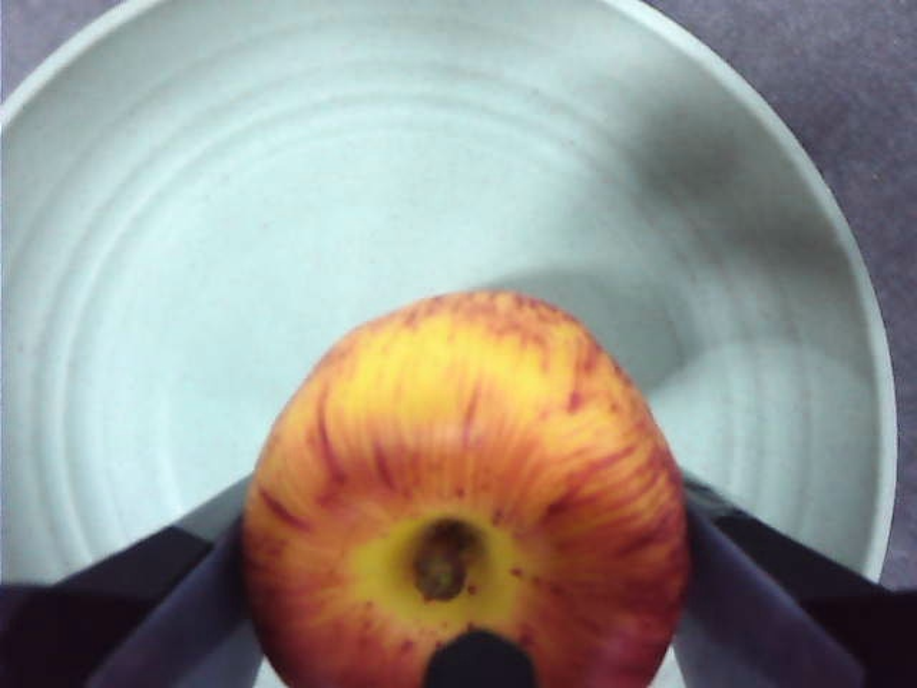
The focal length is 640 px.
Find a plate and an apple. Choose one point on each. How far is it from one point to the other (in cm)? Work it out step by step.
Plate: at (357, 187), depth ≈ 14.9 cm
Apple: at (467, 488), depth ≈ 8.2 cm
Difference across the image ≈ 6.0 cm
Depth difference = 14.9 - 8.2 = 6.7 cm
Total distance = √(difference across the image² + depth difference²) = √(6.0² + 6.7²) = 9.0 cm
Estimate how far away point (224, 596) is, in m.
0.094
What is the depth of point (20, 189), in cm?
14.5
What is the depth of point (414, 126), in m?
0.147
